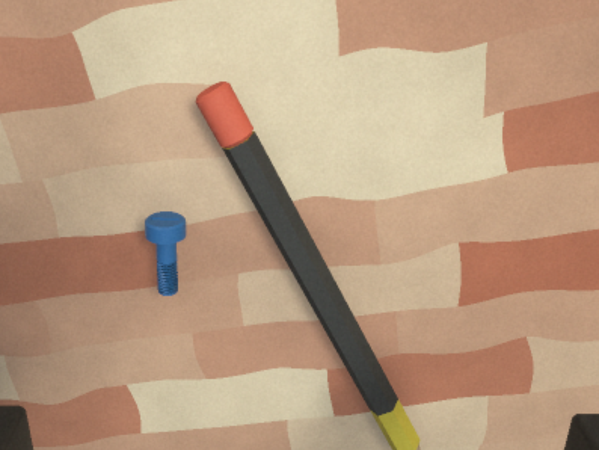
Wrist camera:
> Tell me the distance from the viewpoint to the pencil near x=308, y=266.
The depth is 18.0 cm.
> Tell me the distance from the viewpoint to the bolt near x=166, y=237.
The depth is 17.3 cm.
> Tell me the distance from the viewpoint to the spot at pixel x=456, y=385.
The depth is 21.1 cm.
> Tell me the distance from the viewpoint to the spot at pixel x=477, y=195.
The depth is 18.2 cm.
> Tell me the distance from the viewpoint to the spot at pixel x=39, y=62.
The depth is 16.3 cm.
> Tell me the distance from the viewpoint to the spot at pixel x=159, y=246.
The depth is 17.8 cm.
